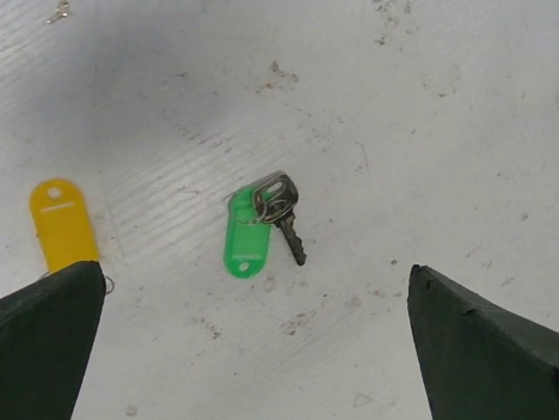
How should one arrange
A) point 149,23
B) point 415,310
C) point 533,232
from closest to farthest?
1. point 415,310
2. point 149,23
3. point 533,232

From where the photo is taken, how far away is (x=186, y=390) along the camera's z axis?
281 millimetres

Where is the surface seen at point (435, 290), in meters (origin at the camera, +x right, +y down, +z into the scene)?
(0.038, 0.019, 0.125)

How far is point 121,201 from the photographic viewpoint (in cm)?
23.6

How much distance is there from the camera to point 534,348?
0.282 feet

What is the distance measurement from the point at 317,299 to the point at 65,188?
0.478 feet

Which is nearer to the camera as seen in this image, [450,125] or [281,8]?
[281,8]

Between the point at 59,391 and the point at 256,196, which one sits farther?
the point at 256,196

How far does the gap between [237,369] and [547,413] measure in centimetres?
23.1

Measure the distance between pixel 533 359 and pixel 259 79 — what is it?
186mm

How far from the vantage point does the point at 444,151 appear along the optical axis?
0.945ft

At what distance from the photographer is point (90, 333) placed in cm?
13.8

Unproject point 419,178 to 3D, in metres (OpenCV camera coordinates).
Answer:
(0.078, -0.017, 0.288)

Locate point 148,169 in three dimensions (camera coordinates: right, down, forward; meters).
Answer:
(-0.060, -0.018, 0.235)

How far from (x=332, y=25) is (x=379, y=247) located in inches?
4.83

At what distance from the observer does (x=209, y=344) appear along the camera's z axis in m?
0.28

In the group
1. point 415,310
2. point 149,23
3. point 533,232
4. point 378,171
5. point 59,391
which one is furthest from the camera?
point 533,232

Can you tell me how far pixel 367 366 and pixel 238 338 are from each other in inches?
3.58

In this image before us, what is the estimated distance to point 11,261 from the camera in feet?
0.74

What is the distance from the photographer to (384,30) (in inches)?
9.95

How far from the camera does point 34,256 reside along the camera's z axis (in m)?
0.23

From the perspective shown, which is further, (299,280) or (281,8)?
(299,280)

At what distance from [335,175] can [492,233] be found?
12.0 centimetres
